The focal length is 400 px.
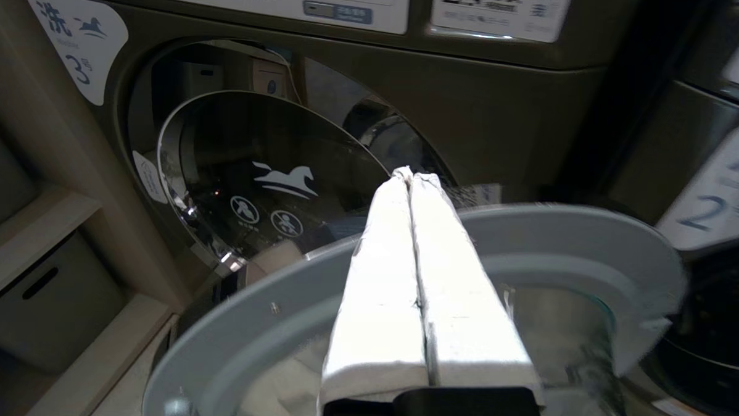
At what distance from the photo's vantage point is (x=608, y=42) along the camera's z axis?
32.4 cm

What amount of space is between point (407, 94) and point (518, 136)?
0.376ft

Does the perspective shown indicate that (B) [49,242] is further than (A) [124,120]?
Yes

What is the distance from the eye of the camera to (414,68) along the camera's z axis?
14.23 inches

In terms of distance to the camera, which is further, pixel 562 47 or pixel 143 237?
pixel 143 237

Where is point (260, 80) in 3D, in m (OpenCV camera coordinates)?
(-0.117, -0.136, 0.428)

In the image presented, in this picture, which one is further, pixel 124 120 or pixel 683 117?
pixel 124 120

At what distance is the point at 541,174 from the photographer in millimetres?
422

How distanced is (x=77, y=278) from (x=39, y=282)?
9.8cm

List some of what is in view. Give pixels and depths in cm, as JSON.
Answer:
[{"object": "low cabinet", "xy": [31, 283], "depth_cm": 87.5}]

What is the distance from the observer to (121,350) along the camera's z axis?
1.067 m

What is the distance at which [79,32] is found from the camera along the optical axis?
451 mm

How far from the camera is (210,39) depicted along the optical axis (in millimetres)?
404

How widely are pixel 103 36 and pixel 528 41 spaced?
1.452ft

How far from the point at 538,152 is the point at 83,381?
1.197 meters

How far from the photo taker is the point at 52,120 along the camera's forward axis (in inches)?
26.13

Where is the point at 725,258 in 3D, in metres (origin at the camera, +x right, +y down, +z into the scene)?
(0.358, 0.051, 0.398)

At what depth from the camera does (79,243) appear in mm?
958
